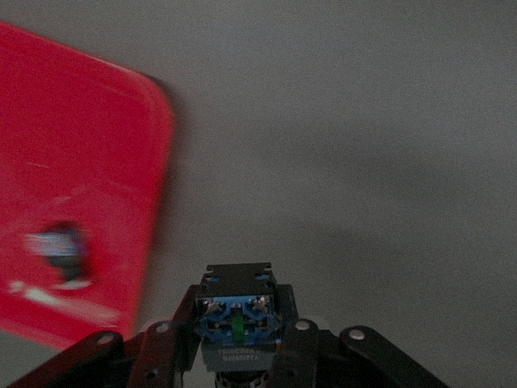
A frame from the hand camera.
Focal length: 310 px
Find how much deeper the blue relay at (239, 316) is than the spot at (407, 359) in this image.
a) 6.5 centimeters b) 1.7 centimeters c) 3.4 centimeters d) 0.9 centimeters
c
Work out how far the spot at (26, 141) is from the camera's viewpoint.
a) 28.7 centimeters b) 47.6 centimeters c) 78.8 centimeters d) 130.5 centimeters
a
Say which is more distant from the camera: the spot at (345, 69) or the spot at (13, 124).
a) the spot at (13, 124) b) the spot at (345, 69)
a
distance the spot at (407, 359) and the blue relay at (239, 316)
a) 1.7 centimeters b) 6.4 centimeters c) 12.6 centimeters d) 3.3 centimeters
b
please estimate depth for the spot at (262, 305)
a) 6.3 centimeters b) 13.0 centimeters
b
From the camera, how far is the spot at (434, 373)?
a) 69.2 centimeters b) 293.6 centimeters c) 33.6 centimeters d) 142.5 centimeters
c
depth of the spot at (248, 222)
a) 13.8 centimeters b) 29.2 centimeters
b
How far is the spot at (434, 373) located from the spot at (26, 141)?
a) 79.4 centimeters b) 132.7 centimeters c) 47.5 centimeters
c
